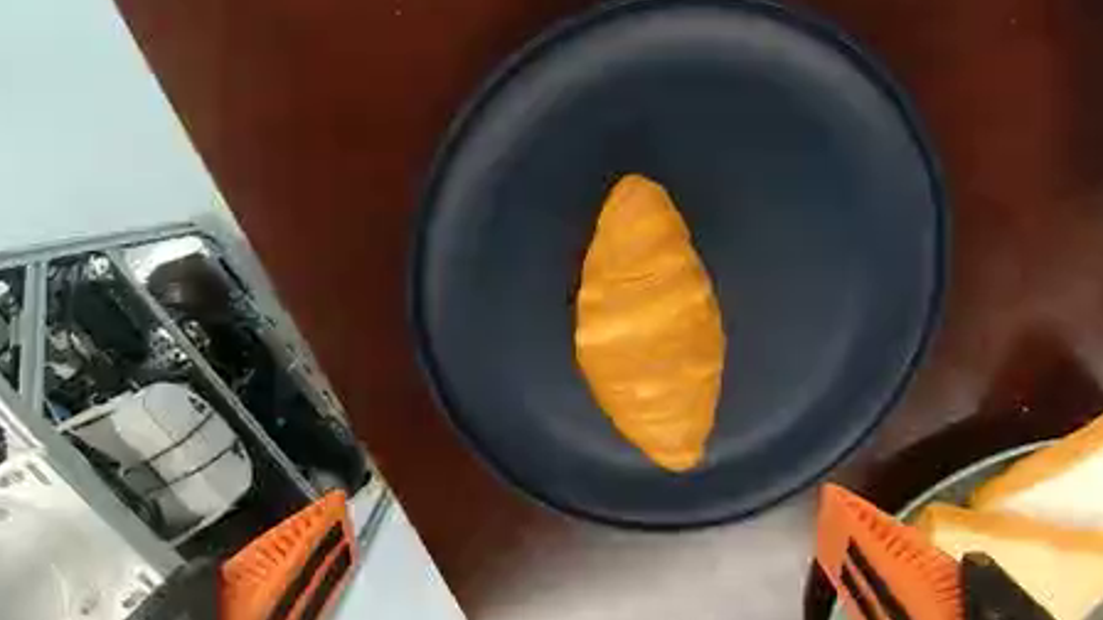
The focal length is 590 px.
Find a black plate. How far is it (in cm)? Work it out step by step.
Position in the image: (789, 148)
Edge pixels: (426, 196), (932, 323)
Size in the image = √((932 − 426)² + (323 − 196)²) = 522 px
True size ≈ 24.9 cm
Depth = focal length × true size ÷ size in the image = 590 × 24.9 ÷ 522 = 28.1 cm
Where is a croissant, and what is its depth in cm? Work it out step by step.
Position in the image: (646, 338)
Edge pixels: (642, 449), (660, 189)
Size in the image = √((660 − 642)² + (449 − 189)²) = 261 px
True size ≈ 11.8 cm
Depth = focal length × true size ÷ size in the image = 590 × 11.8 ÷ 261 = 26.7 cm
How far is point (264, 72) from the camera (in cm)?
25.3
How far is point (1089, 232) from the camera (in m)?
0.291
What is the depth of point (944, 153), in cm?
27.8
